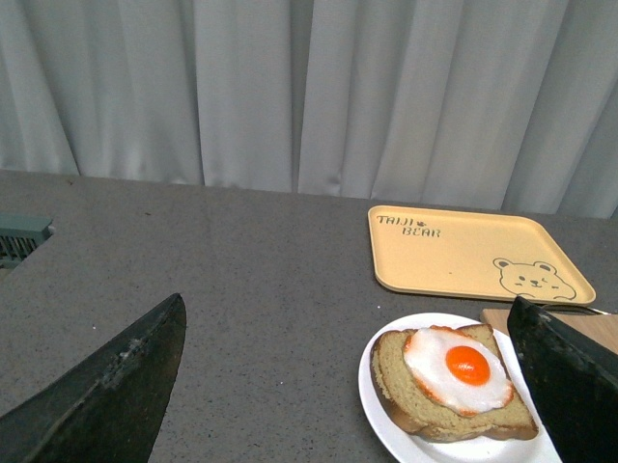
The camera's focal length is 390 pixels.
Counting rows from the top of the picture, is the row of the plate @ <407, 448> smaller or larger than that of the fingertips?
The row number is larger for the plate @ <407, 448>.

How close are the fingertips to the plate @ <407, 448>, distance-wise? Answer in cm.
Looks like 28.7 cm.

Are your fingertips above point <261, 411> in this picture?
Yes.

